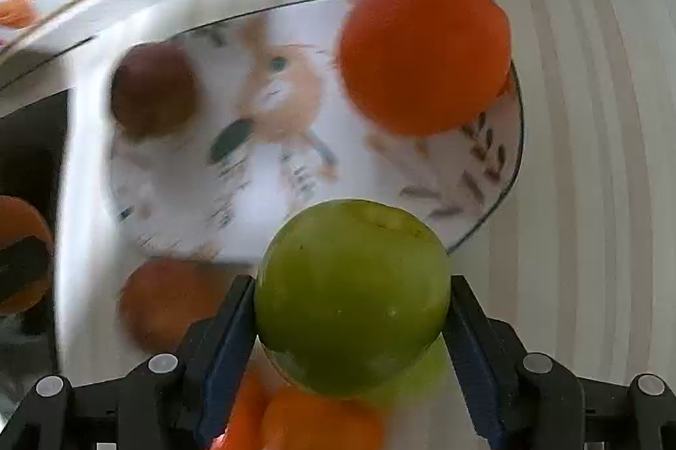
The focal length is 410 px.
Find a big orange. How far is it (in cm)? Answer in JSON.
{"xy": [425, 46], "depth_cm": 15.9}
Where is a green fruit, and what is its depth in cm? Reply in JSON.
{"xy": [352, 280], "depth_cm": 8.8}
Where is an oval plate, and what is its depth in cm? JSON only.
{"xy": [276, 141], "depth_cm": 24.4}
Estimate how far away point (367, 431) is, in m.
0.170
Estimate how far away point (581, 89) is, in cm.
20.3
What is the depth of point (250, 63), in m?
0.258
